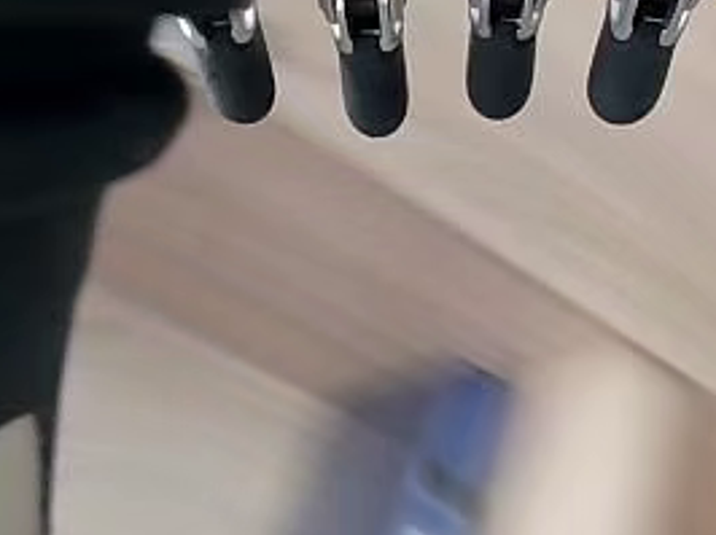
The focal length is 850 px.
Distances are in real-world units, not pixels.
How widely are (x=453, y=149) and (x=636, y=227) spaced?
0.284 feet

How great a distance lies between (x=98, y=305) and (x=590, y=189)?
410 millimetres

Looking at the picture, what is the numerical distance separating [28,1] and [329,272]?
1.494 ft

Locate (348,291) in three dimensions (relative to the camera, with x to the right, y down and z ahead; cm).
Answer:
(-0.6, 1.5, 52.3)

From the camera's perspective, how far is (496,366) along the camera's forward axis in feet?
1.76

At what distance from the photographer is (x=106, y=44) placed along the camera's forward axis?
0.06 meters

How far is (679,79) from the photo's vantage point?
0.31 meters

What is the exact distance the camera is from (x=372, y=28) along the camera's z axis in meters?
0.17

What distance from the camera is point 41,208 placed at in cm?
6.6

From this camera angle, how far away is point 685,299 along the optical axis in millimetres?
399

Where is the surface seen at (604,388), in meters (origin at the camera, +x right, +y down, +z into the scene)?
(0.137, 0.068, 0.475)

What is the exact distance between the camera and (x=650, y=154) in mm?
339

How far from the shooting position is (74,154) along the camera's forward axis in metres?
0.06

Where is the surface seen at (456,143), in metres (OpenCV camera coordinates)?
(0.042, -0.053, 0.368)

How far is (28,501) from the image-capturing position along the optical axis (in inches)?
3.79
